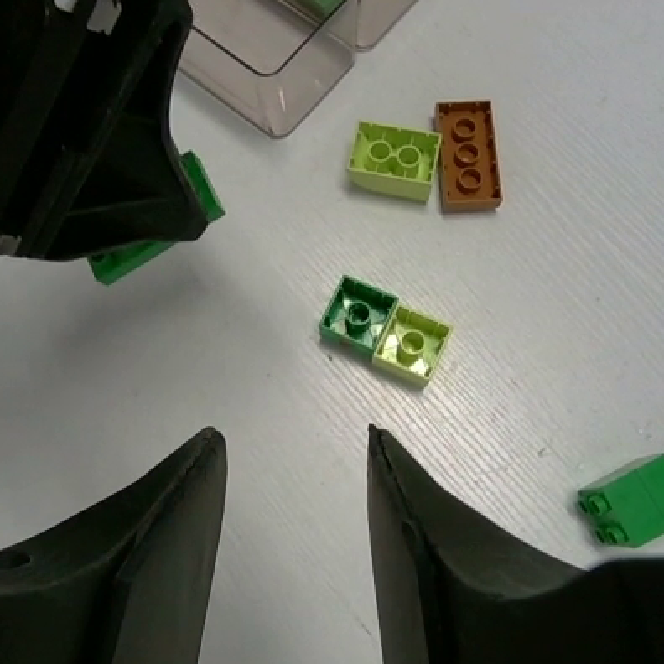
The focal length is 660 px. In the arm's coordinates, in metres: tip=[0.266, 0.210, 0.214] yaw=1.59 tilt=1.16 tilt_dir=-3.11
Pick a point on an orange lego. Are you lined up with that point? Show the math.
Orange lego: pixel (468, 176)
Where the gripper would land, going straight down: (317, 505)
Gap right in the picture ≈ 0.085 m
Gap up in the picture ≈ 0.182 m
Picture right, in the arm's axes = (cos(yaw), sin(yaw)) = (cos(1.59), sin(1.59)) = (-0.019, 1.000)
Picture up, in the arm's axes = (-sin(yaw), cos(yaw)) = (-1.000, -0.019)
Move = gap right × picture right + gap up × picture up = 0.085 × (-0.019, 1.000) + 0.182 × (-1.000, -0.019) = (-0.184, 0.082) m
New position = tip + move = (0.266, 0.210) + (-0.184, 0.082) = (0.082, 0.292) m
Length of the move = √((-0.184)² + 0.082²) = 0.201 m
Lined up (within 0.02 m)? 0.201 ≥ 0.02, so no
